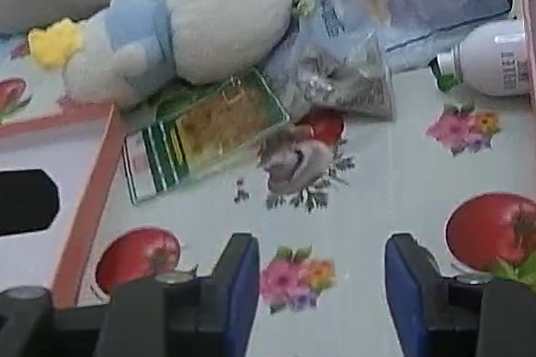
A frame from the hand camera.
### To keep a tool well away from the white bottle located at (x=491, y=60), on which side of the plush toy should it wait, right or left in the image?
left

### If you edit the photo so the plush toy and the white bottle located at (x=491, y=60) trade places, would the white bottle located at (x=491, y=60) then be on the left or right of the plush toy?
left

